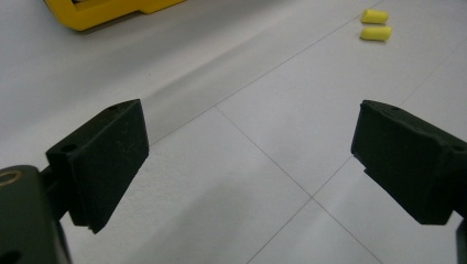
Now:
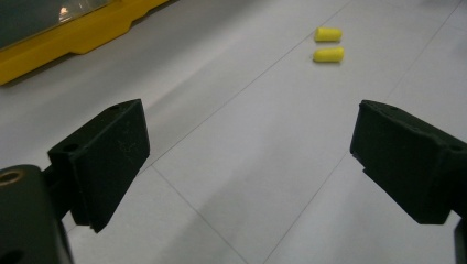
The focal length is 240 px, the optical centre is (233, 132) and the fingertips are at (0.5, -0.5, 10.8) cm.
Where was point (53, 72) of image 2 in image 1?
[122, 26]
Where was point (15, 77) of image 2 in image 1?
[90, 27]
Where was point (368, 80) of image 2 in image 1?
[412, 59]
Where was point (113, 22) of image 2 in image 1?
out of view
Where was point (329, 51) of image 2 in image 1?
[377, 29]
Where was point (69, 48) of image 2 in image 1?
[138, 7]
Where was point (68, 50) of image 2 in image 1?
[137, 8]
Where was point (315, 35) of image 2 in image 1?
[362, 17]
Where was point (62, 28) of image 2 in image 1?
out of view
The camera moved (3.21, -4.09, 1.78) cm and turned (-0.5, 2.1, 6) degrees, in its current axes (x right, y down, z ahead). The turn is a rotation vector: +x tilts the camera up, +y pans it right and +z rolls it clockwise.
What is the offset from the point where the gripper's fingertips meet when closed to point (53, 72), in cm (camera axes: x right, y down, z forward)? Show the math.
In image 1: (122, 26)
Lens distortion: small
With the camera's turn undone = (122, 26) rotated by (0.5, -2.1, -6) degrees = (100, 34)
Shift in x = 100 - 53 = 47 px
Pixels from centre = 100 - 233 = -133 px
Depth = (focal length * move right - pixels from centre * move ahead) / shift = (240 * 3.21 - (-133) * 1.78) / 47 = (770.4 - (-236.74)) / 47 = 1007.14 / 47 = 21.4 cm
Right of the camera: about -16.2 cm
Down from the camera: about -5.5 cm
Offset = (right, down, depth) - fingertips = (-16.2, -5.5, 21.4) - (0.5, -0.5, 10.8) = (-16.7, -5.0, 10.6) cm
Is that point where the fingertips would close? no
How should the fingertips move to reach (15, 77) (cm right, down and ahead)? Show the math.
In image 1: (90, 27)
Lens distortion: small
With the camera's turn undone = (90, 27) rotated by (0.5, -2.1, -6) degrees = (67, 38)
Shift in x = 67 - 15 = 52 px
Pixels from centre = 67 - 233 = -166 px
Depth = (focal length * move right - pixels from centre * move ahead) / shift = (240 * 3.21 - (-166) * 1.78) / 52 = (770.4 - (-295.48)) / 52 = 1065.88 / 52 = 20.5 cm
Right of the camera: about -18.8 cm
Down from the camera: about -4.7 cm
Offset = (right, down, depth) - fingertips = (-18.8, -4.7, 20.5) - (0.5, -0.5, 10.8) = (-19.3, -4.2, 9.7) cm
Is that point where the fingertips would close? no
